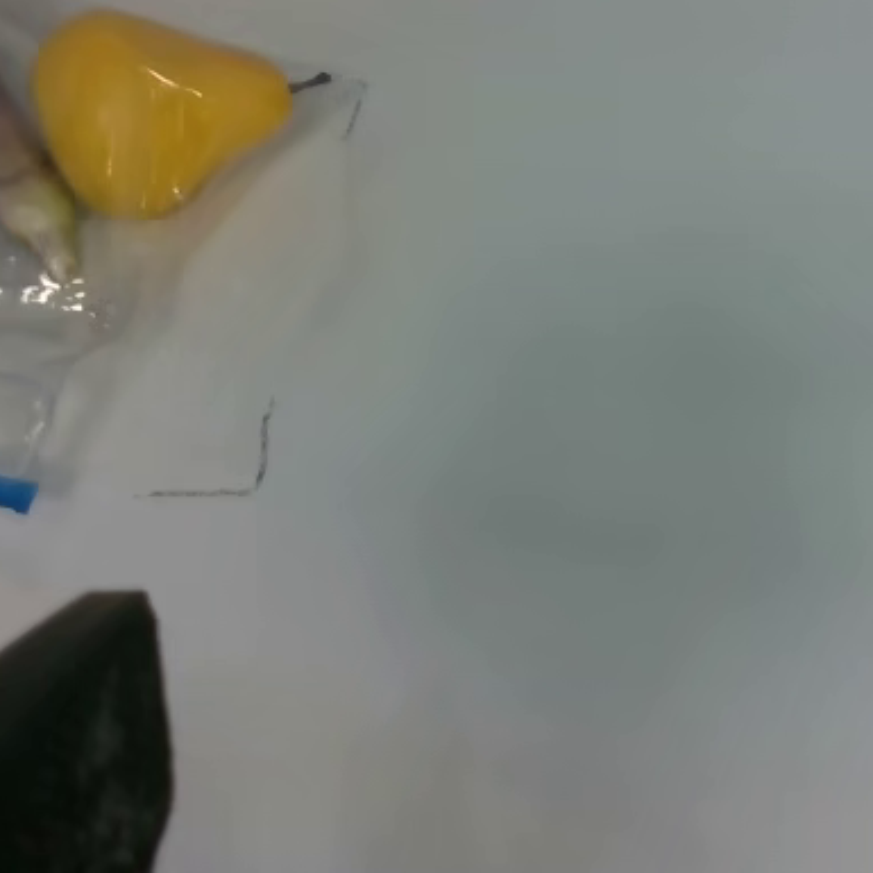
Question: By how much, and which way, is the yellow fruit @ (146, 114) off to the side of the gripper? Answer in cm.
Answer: 16.3 cm to the left.

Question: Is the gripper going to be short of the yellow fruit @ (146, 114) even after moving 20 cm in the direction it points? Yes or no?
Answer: Yes.

